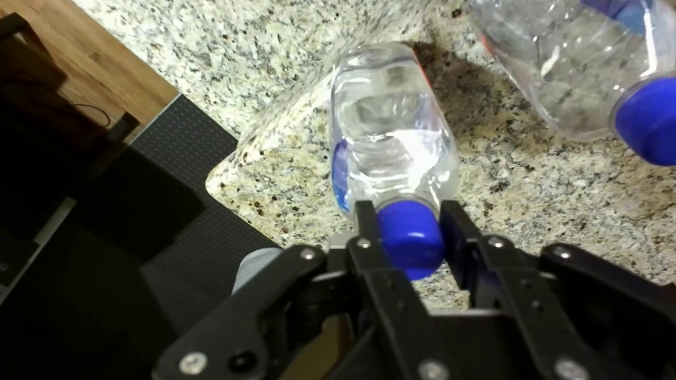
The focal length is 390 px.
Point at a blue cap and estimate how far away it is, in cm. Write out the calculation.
Pixel: (407, 220)
Edge pixels: (401, 200), (423, 277)
Size in the image = sqrt((423 - 401)^2 + (277 - 200)^2) = 80 px
True size ≈ 3.4 cm
Distance from the camera = focal length * true size / size in the image = 390 * 3.4 / 80 = 16.6 cm
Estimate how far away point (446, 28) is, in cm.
29.2
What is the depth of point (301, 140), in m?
0.35
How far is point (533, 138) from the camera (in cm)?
35.7
